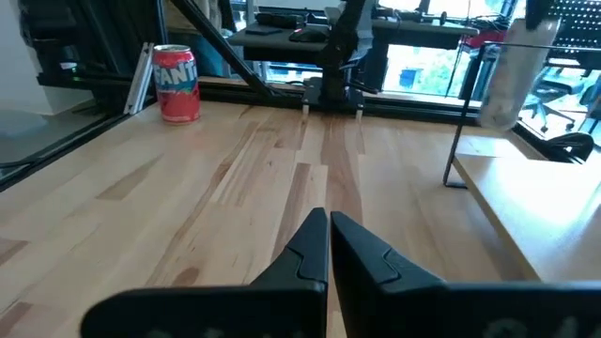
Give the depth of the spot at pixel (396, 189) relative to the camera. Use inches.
Around 15.6 in.

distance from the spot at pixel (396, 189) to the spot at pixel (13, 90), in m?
approx 3.514 m

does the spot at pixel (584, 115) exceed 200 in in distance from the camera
no

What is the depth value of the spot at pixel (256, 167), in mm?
That's 421 mm.

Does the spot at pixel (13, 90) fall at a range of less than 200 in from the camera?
yes

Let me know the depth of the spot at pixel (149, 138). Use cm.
Approximately 47.6 cm.

